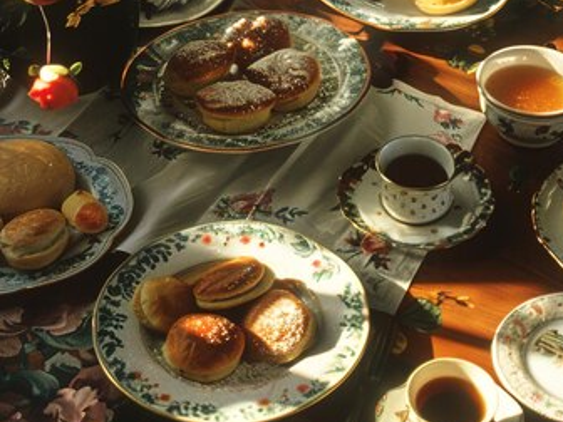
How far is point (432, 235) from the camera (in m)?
1.190
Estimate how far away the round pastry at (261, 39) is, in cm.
138.4
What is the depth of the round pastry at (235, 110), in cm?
126.6
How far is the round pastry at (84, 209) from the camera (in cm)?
114.6
